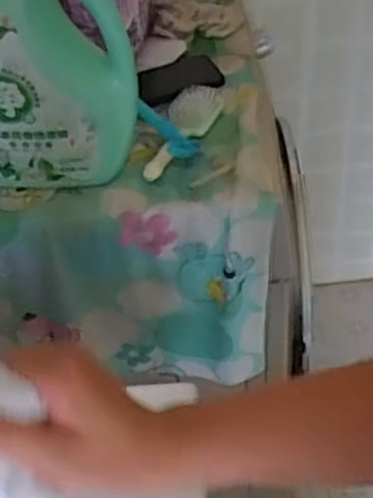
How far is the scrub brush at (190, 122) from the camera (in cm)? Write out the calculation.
Opposite edges: (223, 93), (142, 174)
Physical span across the view ≈ 14.8 cm
Apparent span = sqrt((223 - 142)^2 + (174 - 93)^2) = 115 px
Focal length ≈ 740 px
Distance = focal length * physical span / apparent span = 740 * 14.8 / 115 = 95.2 cm
